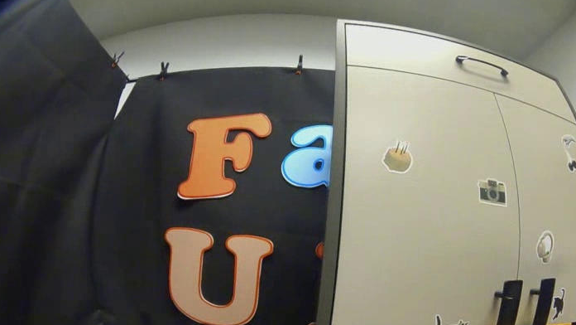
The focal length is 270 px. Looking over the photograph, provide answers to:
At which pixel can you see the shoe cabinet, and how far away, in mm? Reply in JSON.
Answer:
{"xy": [423, 264], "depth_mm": 257}

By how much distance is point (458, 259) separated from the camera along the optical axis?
9.89 inches

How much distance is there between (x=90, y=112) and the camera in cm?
74.8

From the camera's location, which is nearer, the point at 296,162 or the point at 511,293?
the point at 511,293

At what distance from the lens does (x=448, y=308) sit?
0.23 m

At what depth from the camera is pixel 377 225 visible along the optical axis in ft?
0.94

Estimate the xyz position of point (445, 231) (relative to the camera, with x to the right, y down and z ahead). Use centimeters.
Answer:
(19.1, 8.6, 26.9)

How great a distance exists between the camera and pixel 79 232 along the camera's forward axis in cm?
63.3

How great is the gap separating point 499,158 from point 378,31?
0.34 metres

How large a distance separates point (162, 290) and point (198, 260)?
18.0cm

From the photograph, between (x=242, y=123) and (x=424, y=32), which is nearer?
(x=424, y=32)

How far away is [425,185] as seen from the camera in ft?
0.97

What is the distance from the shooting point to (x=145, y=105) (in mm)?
933

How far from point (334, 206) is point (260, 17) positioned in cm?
171.7

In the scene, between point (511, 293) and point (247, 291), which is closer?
point (511, 293)

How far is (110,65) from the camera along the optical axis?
823 mm

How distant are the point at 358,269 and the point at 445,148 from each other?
21.5cm

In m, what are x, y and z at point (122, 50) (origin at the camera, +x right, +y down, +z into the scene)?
(-1.262, -1.086, 1.606)
